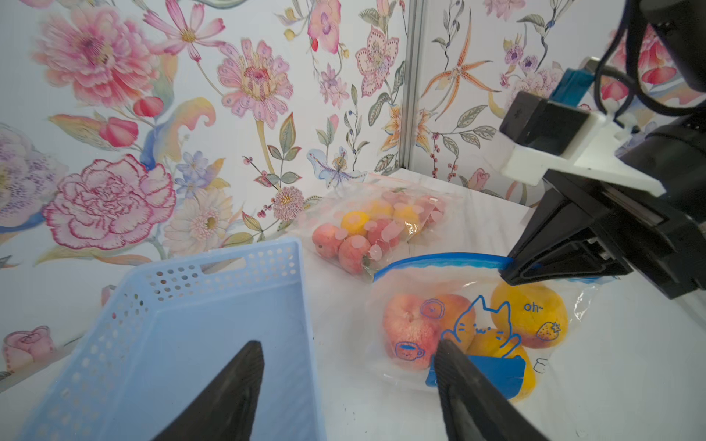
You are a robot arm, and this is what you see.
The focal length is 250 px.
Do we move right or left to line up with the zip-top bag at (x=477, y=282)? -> Should be right.
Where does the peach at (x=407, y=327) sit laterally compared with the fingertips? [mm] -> For the peach at (x=407, y=327): 52 mm right.
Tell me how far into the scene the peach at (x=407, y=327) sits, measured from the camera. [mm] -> 222 mm, roughly.
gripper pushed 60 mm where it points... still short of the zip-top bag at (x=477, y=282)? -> yes
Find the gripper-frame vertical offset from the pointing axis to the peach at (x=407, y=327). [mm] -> Move 97 mm down.
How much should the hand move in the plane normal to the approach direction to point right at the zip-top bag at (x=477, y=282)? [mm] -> You'd move 107 mm right and 54 mm down.
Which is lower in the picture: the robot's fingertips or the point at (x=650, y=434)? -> In the picture, the point at (x=650, y=434) appears lower than the robot's fingertips.
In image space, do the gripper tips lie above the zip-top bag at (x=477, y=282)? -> No.
